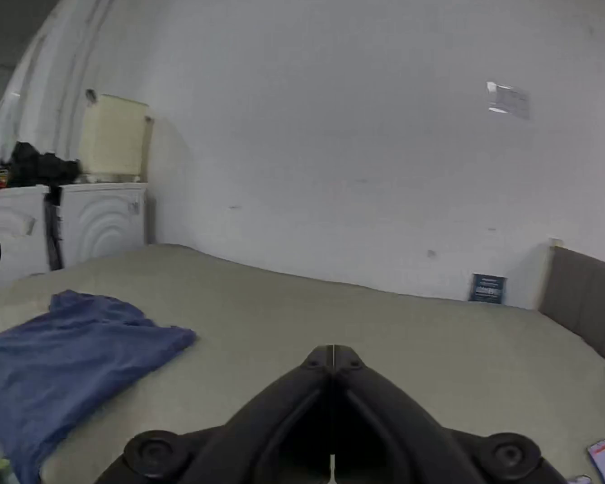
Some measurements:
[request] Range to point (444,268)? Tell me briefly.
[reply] Roughly 103.4 centimetres from the viewpoint.
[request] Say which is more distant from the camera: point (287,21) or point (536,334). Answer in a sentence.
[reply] Point (287,21) is the farther one.
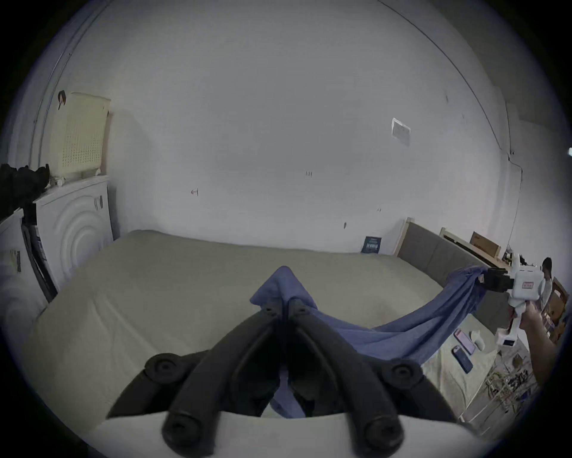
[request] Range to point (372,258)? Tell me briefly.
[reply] Roughly 112.4 centimetres from the viewpoint.
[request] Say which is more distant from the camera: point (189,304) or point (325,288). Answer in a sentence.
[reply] Point (325,288) is the farther one.
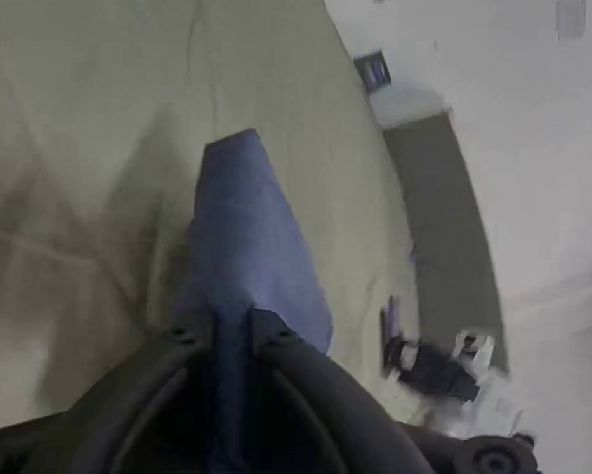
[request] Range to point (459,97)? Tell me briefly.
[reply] Roughly 144.3 centimetres from the viewpoint.
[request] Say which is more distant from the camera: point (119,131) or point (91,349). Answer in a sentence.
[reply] Point (119,131) is the farther one.
